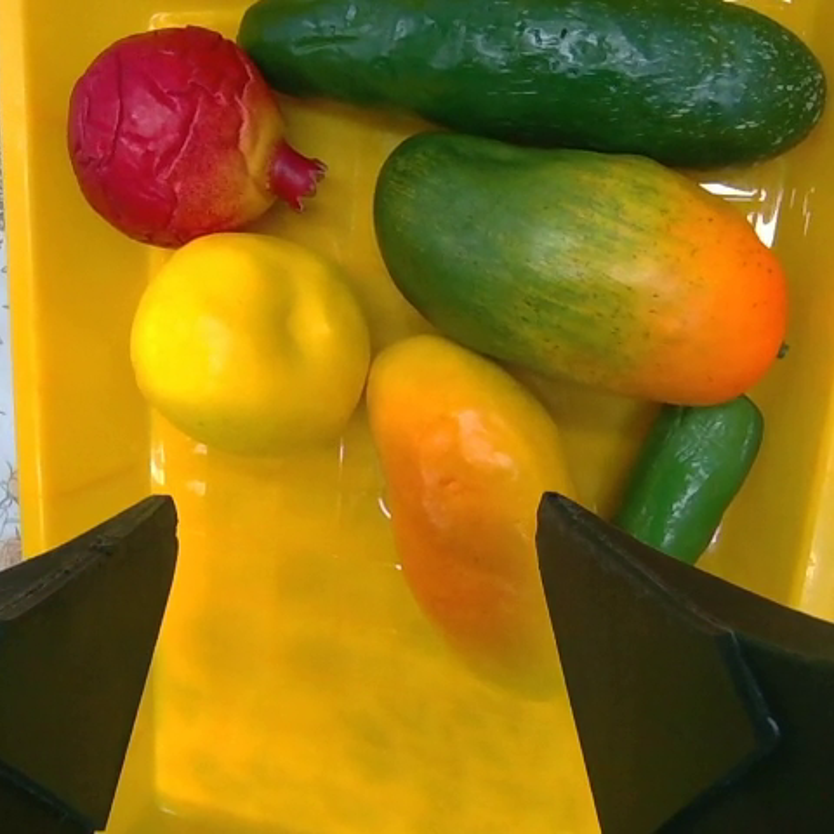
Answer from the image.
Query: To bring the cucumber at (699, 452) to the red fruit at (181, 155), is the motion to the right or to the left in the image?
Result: left
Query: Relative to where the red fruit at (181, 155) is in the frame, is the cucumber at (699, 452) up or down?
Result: down
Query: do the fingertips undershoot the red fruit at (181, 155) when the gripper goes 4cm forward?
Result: Yes.
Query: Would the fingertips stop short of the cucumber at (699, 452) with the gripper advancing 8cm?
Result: No.
